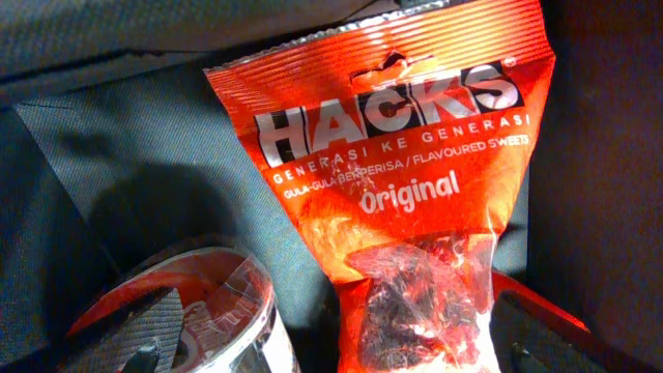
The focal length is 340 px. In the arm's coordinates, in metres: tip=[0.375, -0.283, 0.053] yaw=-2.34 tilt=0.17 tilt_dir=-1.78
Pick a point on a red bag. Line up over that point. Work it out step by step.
Red bag: at (385, 110)
Spot straight below the gripper: (319, 247)
Offset right in the picture ≈ 0.023 m
Offset up in the picture ≈ 0.049 m
Picture right, in the arm's axes = (cos(yaw), sin(yaw)) = (cos(-2.34), sin(-2.34)) = (-0.696, -0.718)
Picture up, in the arm's axes = (-sin(yaw), cos(yaw)) = (0.718, -0.696)
Move = offset right × picture right + offset up × picture up = 0.023 × (-0.696, -0.718) + 0.049 × (0.718, -0.696) = (0.019, -0.051) m
Target = tip + move = (0.375, -0.283) + (0.019, -0.051) = (0.394, -0.334) m
Distance to move = √(0.019² + (-0.051)²) = 0.054 m
Lined up already (within 0.02 m)? 0.054 ≥ 0.02, so no
